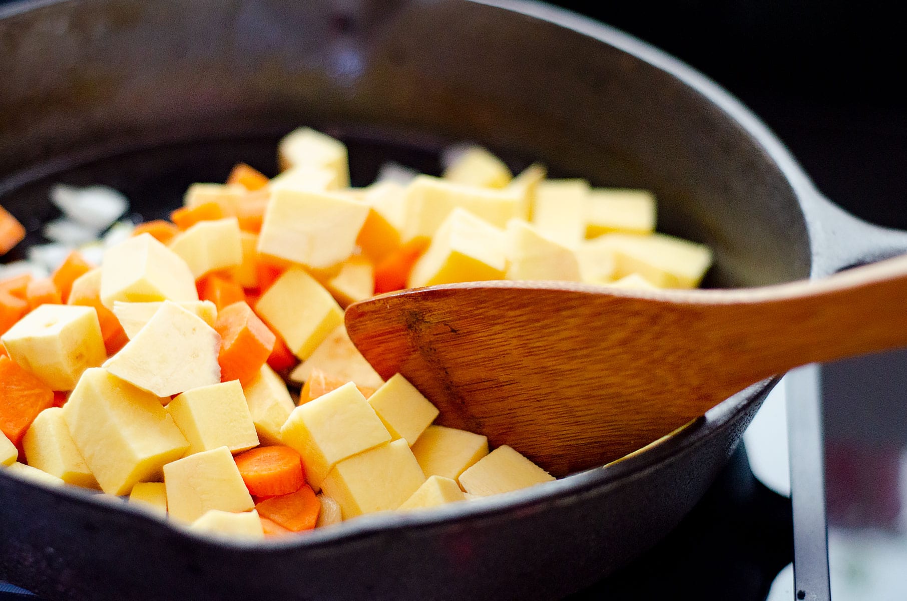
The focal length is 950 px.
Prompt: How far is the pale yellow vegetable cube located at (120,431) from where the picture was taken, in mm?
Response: Roughly 158 mm.

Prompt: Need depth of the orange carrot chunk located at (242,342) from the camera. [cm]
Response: Roughly 17.3 cm.

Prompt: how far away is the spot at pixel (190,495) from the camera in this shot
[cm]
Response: Roughly 15.9 cm.

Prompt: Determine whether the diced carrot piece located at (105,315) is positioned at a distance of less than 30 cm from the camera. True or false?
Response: True.

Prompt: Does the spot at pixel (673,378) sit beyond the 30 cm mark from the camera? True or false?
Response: False.

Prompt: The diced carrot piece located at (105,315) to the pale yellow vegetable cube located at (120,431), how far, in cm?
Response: Looks like 3.2 cm.

